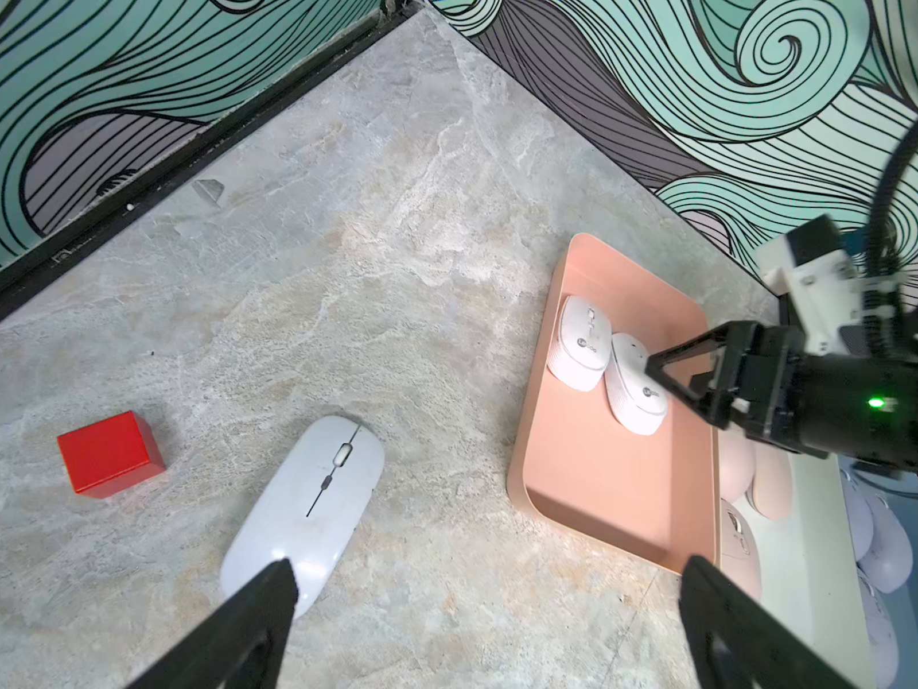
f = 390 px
Q1. how far in front of the tool tip is the white mouse seen at column 304, row 518, along the approach
I need it in cm. No need to be exact.
A1. 10cm

Q2. Advance the TCP 18cm along its approach direction: would it remain short of the small red block seen at column 109, row 453? Answer yes or no.
A2. No

Q3. How far to the side of the end effector does the small red block seen at column 109, row 453 lie (cm)? No need to be exact.
A3. Left 19cm

Q4. how far is the white mouse seen at column 304, row 518 off the gripper centerline, left or right (cm)? No need to be exact.
A4. Left 10cm

